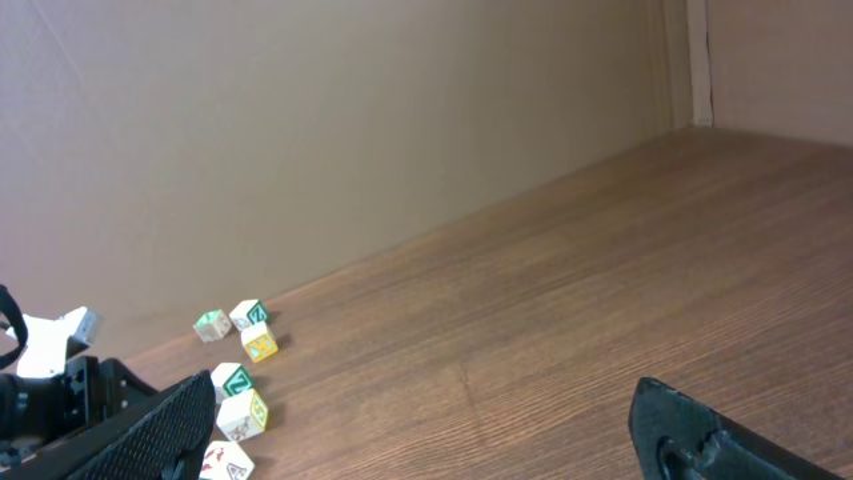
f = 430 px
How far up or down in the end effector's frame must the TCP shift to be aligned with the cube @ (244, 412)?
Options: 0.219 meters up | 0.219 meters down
0.219 meters down
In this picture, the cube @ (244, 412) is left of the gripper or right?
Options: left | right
left
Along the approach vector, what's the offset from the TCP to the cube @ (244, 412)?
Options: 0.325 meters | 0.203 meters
0.203 meters
